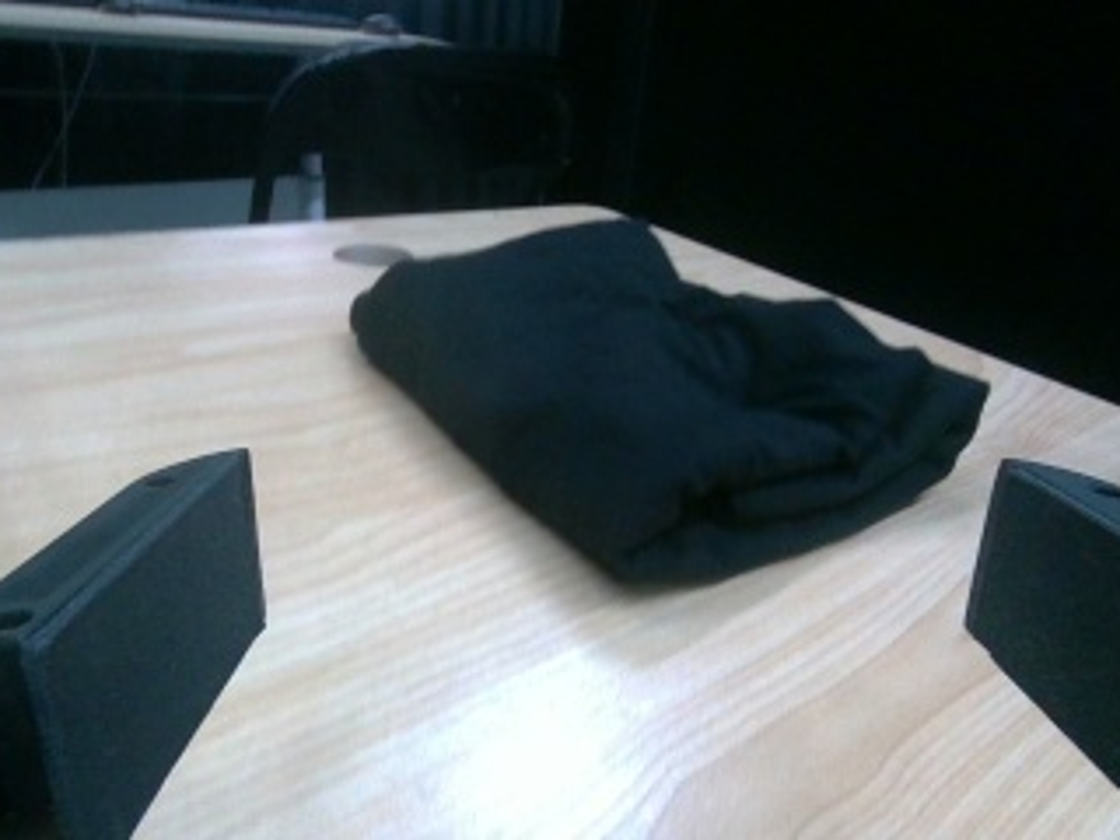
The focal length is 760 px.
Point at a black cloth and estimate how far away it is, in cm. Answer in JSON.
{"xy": [701, 425], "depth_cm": 23.0}
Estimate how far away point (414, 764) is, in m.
0.164
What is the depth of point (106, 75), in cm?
165.7
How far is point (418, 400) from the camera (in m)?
0.303
